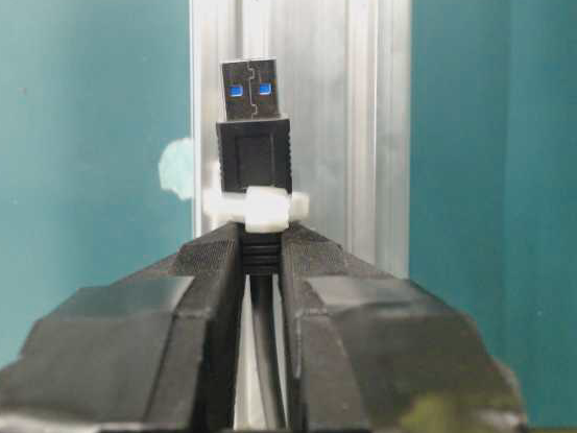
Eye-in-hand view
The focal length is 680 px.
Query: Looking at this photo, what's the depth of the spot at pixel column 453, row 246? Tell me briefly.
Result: 22.5 centimetres, roughly.
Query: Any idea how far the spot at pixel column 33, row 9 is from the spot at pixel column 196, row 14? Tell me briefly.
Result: Looks like 4.7 centimetres.
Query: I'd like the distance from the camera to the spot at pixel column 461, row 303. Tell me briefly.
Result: 22.7 centimetres, roughly.
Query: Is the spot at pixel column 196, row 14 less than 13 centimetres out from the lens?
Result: no
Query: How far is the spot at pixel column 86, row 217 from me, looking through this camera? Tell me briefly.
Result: Somewhere near 20.0 centimetres.
